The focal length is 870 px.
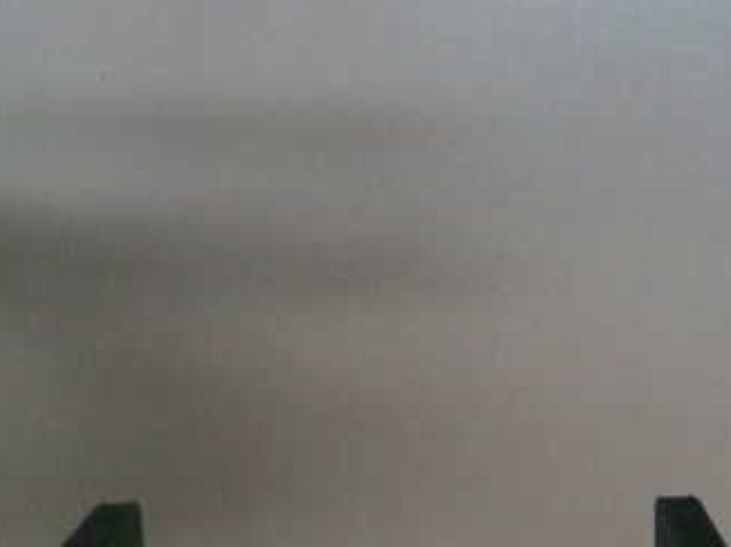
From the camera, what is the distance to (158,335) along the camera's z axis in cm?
65.1

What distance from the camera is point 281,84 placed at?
1.921ft

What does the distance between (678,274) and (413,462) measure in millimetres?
237

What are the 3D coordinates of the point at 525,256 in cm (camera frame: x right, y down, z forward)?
(11.2, -1.2, 59.9)

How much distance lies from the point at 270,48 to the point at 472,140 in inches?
5.85

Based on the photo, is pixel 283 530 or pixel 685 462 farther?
pixel 283 530

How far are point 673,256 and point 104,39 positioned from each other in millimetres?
416

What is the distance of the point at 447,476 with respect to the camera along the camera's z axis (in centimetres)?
65.6

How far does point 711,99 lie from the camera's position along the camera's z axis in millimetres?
551

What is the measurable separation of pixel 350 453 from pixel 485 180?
0.228 meters

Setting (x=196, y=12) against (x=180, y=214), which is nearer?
(x=196, y=12)

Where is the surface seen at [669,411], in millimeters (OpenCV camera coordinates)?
(220, 100, 620)

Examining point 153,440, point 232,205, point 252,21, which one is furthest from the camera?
point 153,440

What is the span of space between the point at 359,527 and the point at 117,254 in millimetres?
270

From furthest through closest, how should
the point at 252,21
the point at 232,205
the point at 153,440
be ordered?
1. the point at 153,440
2. the point at 232,205
3. the point at 252,21

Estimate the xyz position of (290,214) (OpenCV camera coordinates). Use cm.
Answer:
(-5.1, -4.2, 61.2)

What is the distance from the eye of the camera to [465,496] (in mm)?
659

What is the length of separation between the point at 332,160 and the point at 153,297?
16.5 cm

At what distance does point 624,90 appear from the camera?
55.7 cm

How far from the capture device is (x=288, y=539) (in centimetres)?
68.7

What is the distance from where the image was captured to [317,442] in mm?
661

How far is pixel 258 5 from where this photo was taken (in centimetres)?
57.2

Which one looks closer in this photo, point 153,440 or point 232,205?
point 232,205
